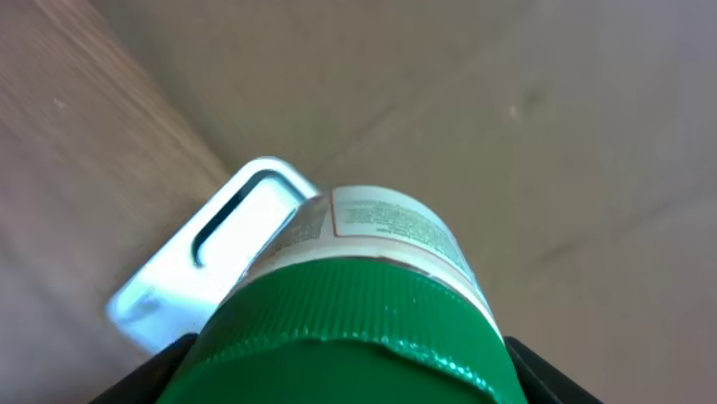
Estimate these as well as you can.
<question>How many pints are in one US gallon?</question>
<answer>Eight pints</answer>
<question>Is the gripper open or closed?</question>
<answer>It looks partly open, with its dark fingers on either side of an object.</answer>
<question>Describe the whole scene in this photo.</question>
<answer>A container with a green ribbed cap and a pale printed label is seen up close at the bottom of the view, with dark gripper parts on either side. Behind it is a shiny, silvery flat object with a rounded slot. The background is a blurry brownish surface with a wood-like area on the left.</answer>
<question>At what distance from the camera does the green-capped bottle at (x=381, y=222) appear?</question>
<answer>3.7 inches.</answer>
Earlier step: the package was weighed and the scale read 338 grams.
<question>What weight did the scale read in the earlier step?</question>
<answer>338 grams</answer>
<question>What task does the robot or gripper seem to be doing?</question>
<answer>It seems to be holding or moving a container.</answer>
